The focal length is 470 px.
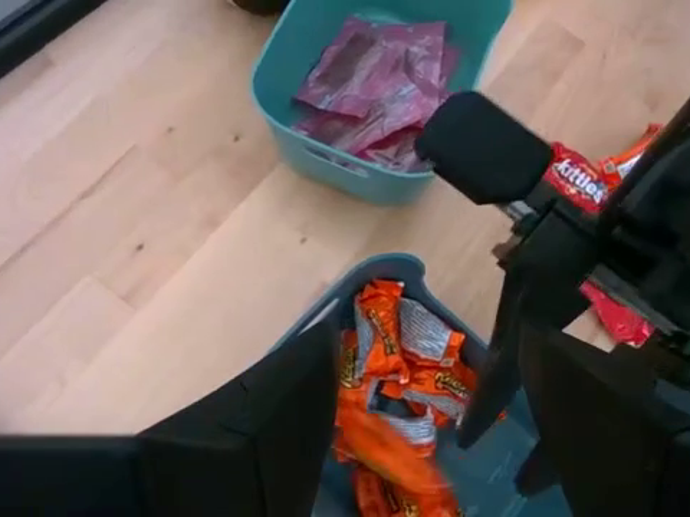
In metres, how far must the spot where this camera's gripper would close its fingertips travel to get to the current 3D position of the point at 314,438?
0.039

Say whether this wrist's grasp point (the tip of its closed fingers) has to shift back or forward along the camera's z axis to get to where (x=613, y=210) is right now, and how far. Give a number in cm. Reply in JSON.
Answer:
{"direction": "forward", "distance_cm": 3.8}

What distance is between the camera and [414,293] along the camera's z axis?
30.7 cm

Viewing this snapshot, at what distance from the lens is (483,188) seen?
0.488 ft

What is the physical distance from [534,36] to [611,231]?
1.211ft

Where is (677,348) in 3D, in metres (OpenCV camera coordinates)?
(0.117, 0.031, 0.150)

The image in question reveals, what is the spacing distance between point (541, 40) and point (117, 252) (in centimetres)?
41.8

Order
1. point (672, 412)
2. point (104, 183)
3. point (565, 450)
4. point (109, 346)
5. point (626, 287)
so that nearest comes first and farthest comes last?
point (672, 412), point (565, 450), point (626, 287), point (109, 346), point (104, 183)

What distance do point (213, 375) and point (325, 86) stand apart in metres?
0.236

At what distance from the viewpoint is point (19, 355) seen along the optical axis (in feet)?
1.088

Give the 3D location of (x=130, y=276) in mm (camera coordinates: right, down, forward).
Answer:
(-153, 13, 350)

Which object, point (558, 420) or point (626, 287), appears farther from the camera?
point (626, 287)

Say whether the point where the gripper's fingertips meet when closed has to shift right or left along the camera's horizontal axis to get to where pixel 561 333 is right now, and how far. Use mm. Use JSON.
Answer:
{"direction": "right", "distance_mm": 23}

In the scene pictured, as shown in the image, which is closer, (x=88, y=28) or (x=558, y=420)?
(x=558, y=420)

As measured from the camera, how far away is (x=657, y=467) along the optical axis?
2.25 inches

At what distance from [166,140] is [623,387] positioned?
0.381m

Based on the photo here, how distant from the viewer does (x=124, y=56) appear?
40.2cm

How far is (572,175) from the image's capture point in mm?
376

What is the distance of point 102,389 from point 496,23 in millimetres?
396

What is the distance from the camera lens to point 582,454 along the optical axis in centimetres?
7.6

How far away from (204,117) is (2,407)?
246 mm

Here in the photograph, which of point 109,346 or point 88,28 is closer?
point 109,346

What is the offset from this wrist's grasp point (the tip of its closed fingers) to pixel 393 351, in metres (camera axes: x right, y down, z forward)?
(0.009, 0.038, 0.183)

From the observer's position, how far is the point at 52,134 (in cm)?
37.9

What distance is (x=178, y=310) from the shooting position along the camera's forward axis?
13.56 inches

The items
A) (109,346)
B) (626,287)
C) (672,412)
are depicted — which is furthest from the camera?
(109,346)

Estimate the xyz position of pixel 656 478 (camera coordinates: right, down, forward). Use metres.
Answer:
(0.042, 0.030, 0.058)
